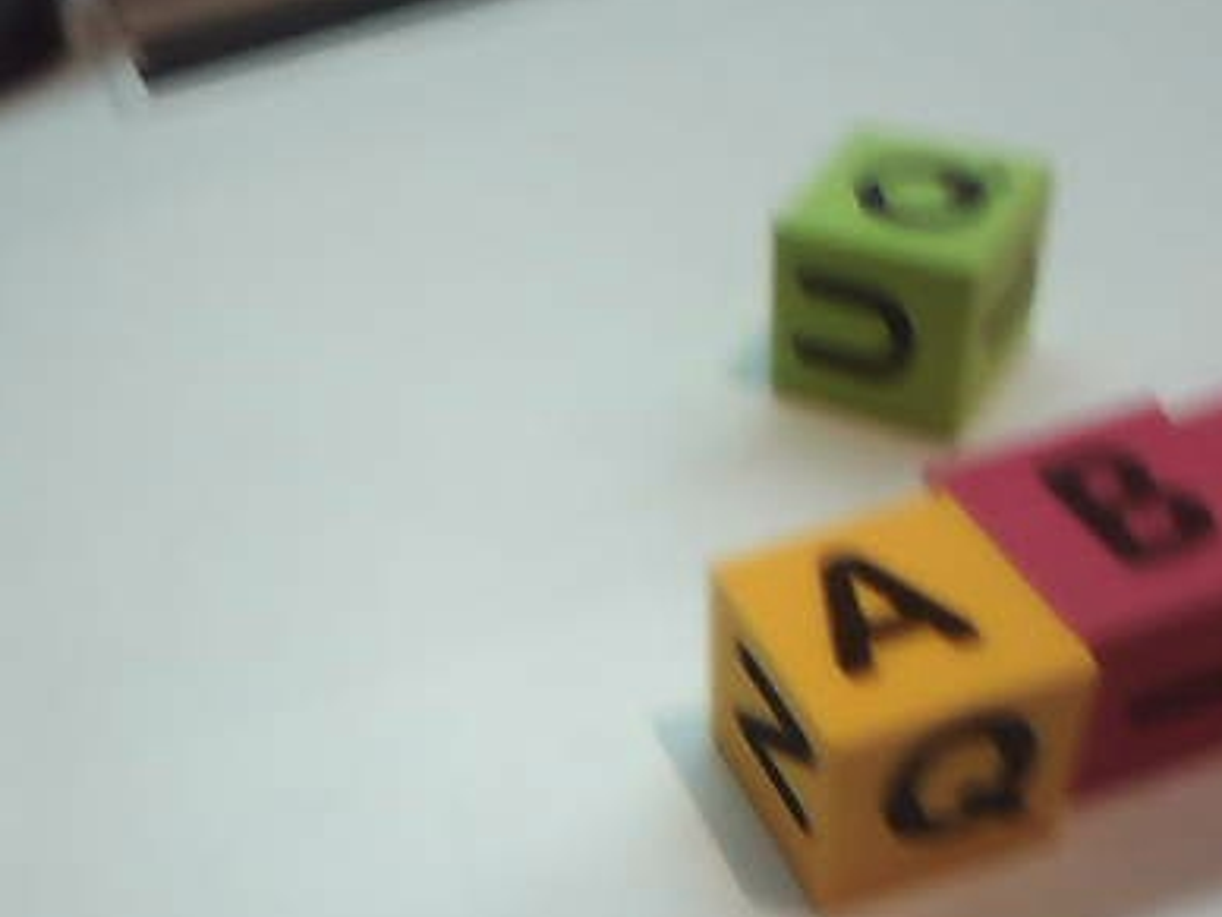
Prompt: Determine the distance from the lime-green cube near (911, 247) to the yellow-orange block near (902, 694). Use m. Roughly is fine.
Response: 0.14 m.

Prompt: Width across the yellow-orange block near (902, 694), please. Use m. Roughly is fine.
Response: 0.07 m.

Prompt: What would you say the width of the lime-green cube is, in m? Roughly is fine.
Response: 0.07 m.

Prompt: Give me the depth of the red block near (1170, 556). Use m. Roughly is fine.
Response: 0.26 m.

